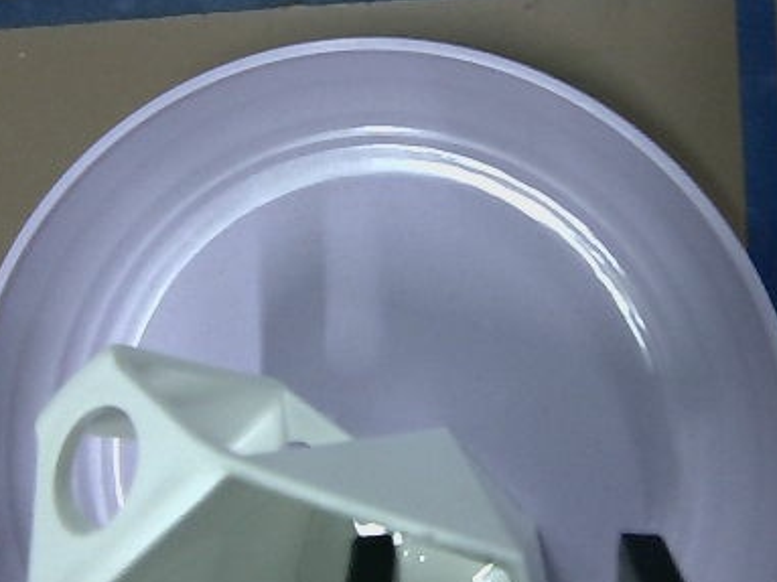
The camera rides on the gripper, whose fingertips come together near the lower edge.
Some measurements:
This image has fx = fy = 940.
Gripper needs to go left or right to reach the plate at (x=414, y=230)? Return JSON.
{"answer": "left"}

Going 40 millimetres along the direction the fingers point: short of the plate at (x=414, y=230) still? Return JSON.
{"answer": true}

